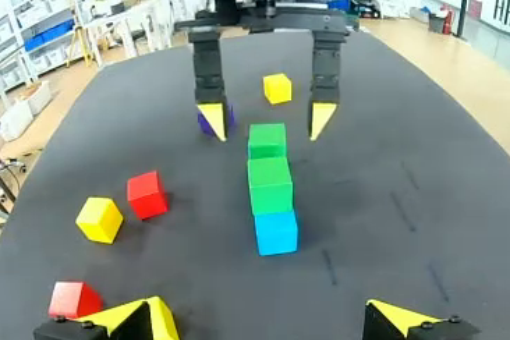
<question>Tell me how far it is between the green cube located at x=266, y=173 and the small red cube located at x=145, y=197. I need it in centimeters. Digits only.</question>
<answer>11.6</answer>
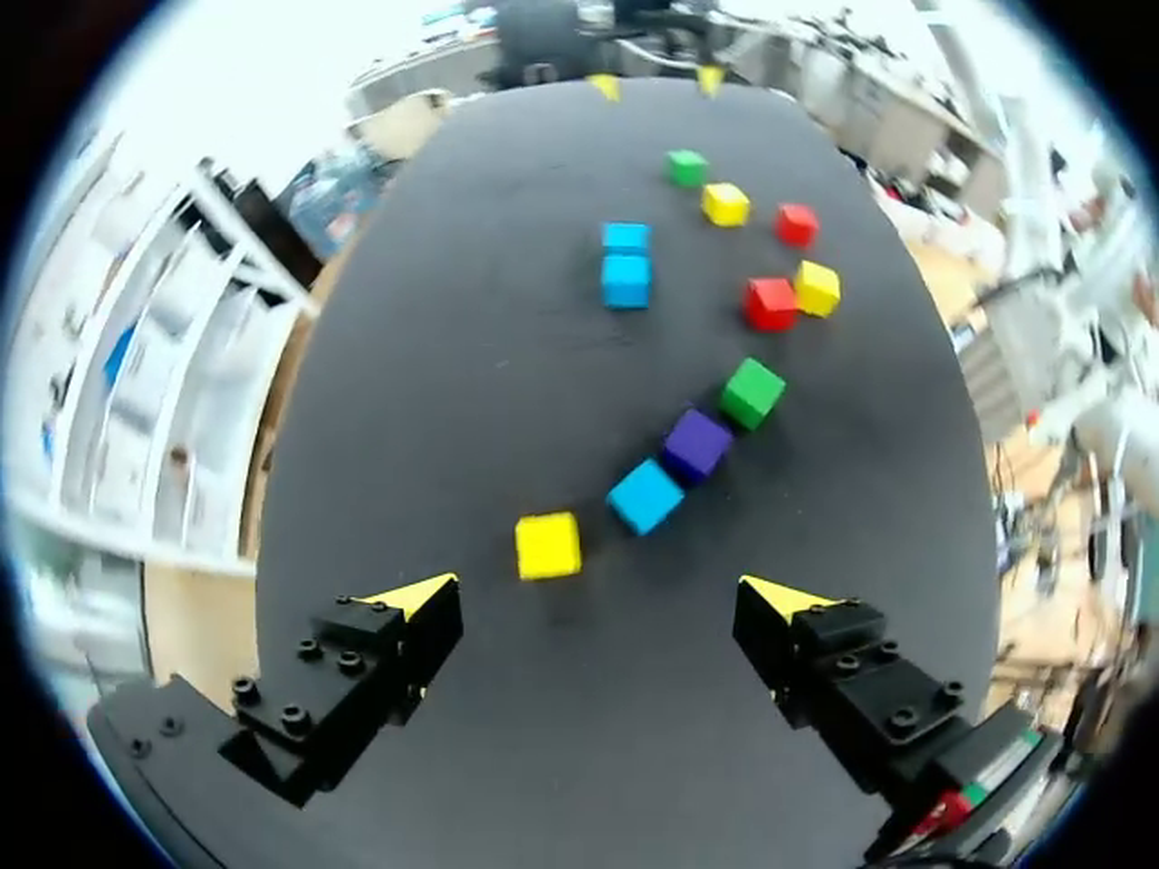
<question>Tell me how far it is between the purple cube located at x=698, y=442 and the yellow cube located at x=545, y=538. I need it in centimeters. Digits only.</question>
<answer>10.2</answer>
